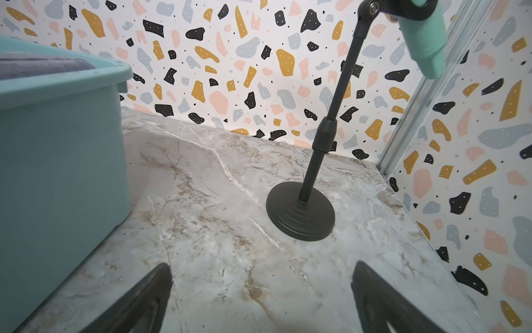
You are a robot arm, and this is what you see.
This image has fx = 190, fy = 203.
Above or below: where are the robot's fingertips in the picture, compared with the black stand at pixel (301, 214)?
below

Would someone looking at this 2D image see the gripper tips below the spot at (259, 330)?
no

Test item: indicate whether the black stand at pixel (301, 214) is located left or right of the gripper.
right

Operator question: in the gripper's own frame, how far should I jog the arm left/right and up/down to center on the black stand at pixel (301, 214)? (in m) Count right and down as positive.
[0.057, 0.100]

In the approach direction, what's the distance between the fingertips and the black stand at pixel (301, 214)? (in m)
0.159

